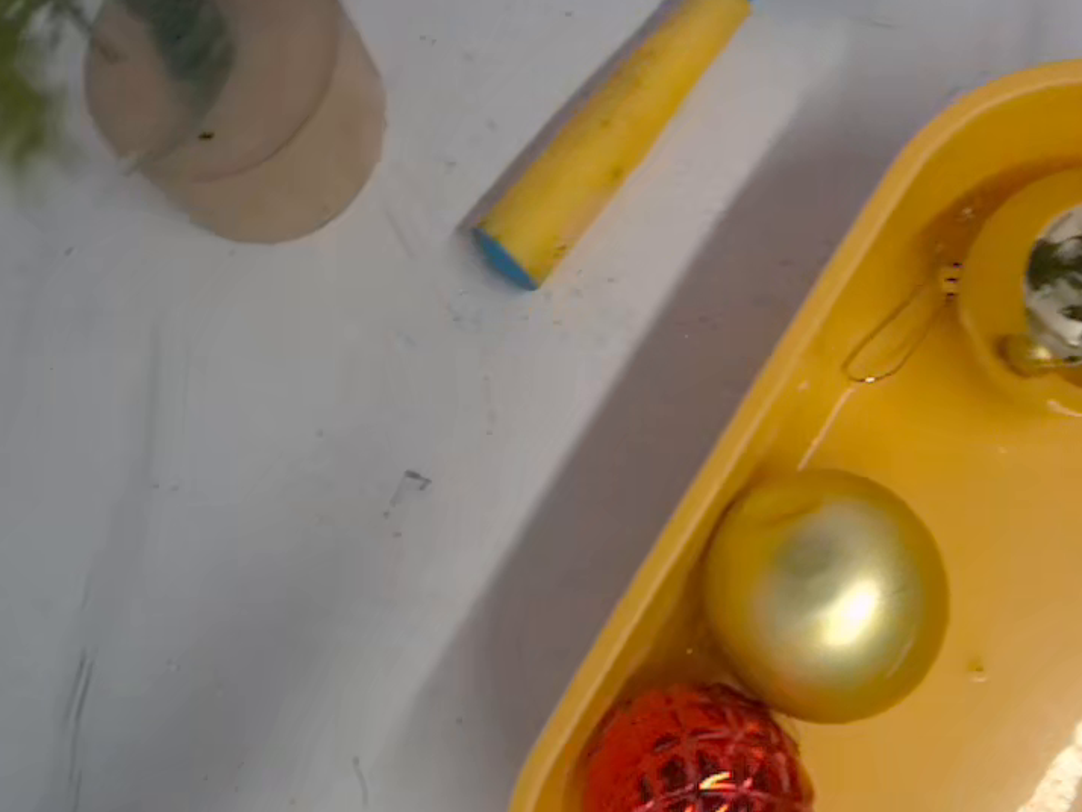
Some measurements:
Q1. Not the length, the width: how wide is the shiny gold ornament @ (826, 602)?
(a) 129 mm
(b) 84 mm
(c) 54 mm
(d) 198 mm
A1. (c) 54 mm

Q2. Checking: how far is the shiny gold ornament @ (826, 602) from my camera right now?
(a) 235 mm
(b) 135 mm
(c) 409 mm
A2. (a) 235 mm

